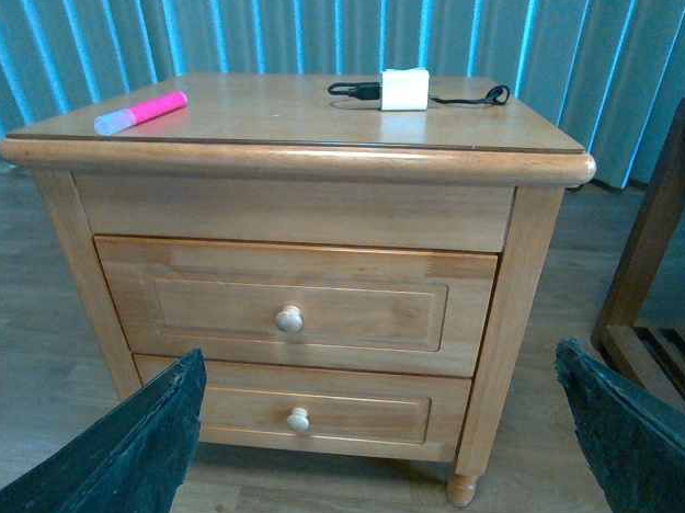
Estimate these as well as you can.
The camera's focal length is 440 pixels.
<question>By how much does the camera's distance to the spot at pixel 320,287 exceed its distance to the spot at pixel 564,173? Roughly is fine. Reply in plain English.</question>
<answer>It's 9cm farther away.</answer>
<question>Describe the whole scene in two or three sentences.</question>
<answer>A light wooden cabinet with two knobbed drawers stands on a grey wood-look floor in front of a ribbed blue wall or curtain. On its top lie a pink tube with a pale end and a white block-shaped object with black cable beside it. Two dark gripper fingers reach in from the bottom corners, and part of a dark wooden piece of furniture shows at the right.</answer>
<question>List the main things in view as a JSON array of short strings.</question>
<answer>["wooden cabinet", "two drawers", "two round knobs", "pink tube", "white block-shaped object", "black cable", "blue ribbed backdrop", "wood-look floor", "dark wooden furniture", "two gripper fingers"]</answer>
<question>Looking at this photo, what's the depth of the drawer at 208,307? Roughly is fine. Reply in plain English.</question>
<answer>Its depth is about 44cm.</answer>
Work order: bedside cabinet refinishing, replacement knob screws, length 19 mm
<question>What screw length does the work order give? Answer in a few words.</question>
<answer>19 mm</answer>
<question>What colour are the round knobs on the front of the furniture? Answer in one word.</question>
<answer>White</answer>
<question>What depth would a depth sensor at the camera report for the spot at pixel 227,208? Roughly is fine. Reply in plain English.</question>
<answer>About 37cm from the camera.</answer>
